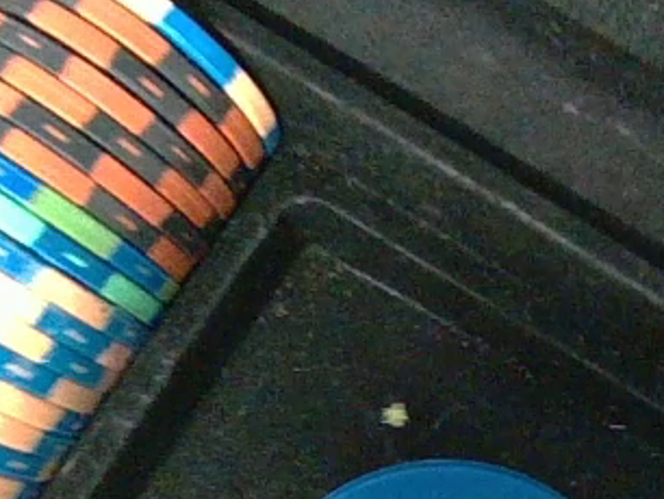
Question: What's nearer the camera in this picture, the spot at pixel [456, 77] or the spot at pixel [504, 387]?
(A) the spot at pixel [504, 387]
(B) the spot at pixel [456, 77]
Answer: (B) the spot at pixel [456, 77]

Question: The spot at pixel [478, 252] is how far from the spot at pixel [487, 439]?
(A) 7 centimetres
(B) 3 centimetres
(C) 11 centimetres
(D) 5 centimetres
Answer: (B) 3 centimetres

Question: Depth to the spot at pixel [487, 439], please.
(A) 24 centimetres
(B) 12 centimetres
(C) 6 centimetres
(D) 3 centimetres
Answer: (B) 12 centimetres

Question: So how far away from us is the spot at pixel [259, 259] in this picture?
(A) 33 centimetres
(B) 12 centimetres
(C) 20 centimetres
(D) 7 centimetres
Answer: (B) 12 centimetres

Question: How far away from the viewer does the spot at pixel [478, 252] sit?
(A) 6 centimetres
(B) 11 centimetres
(C) 2 centimetres
(D) 3 centimetres
Answer: (B) 11 centimetres

